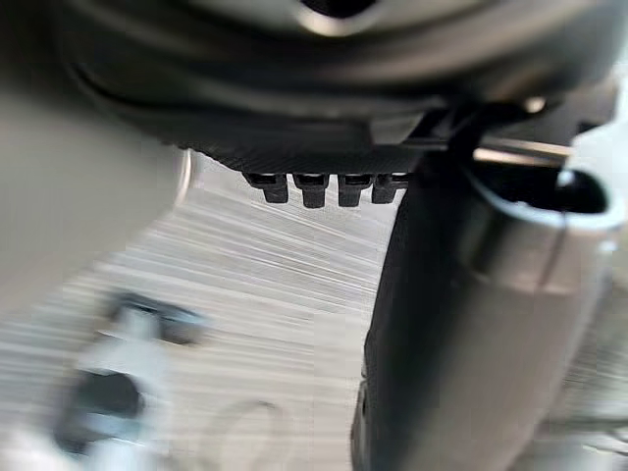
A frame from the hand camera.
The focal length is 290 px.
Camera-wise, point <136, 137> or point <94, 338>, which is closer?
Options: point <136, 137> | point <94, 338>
point <136, 137>

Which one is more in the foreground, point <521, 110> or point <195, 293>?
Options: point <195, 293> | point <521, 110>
point <521, 110>

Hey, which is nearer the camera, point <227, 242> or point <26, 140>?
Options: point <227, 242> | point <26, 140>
point <26, 140>

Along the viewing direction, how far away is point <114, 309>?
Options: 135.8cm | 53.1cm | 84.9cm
53.1cm

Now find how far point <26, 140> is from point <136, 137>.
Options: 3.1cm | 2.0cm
3.1cm

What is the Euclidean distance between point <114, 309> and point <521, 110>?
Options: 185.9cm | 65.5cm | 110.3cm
65.5cm

